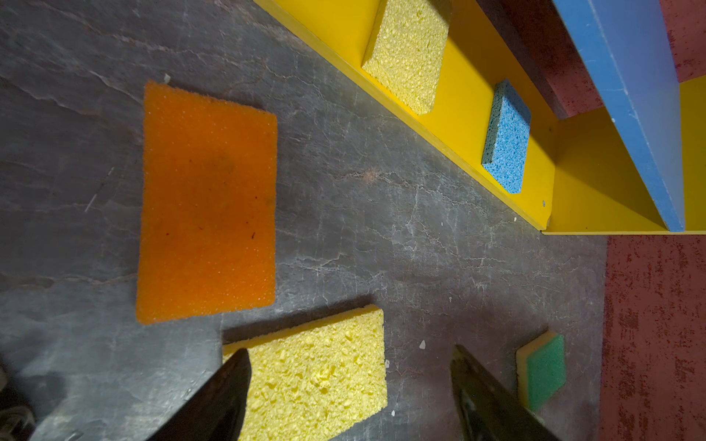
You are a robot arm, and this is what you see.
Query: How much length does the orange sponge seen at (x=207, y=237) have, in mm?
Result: Approx. 114 mm
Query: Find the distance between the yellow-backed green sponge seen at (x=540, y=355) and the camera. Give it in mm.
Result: Approx. 353 mm
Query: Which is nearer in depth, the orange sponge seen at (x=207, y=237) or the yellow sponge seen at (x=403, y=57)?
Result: The orange sponge
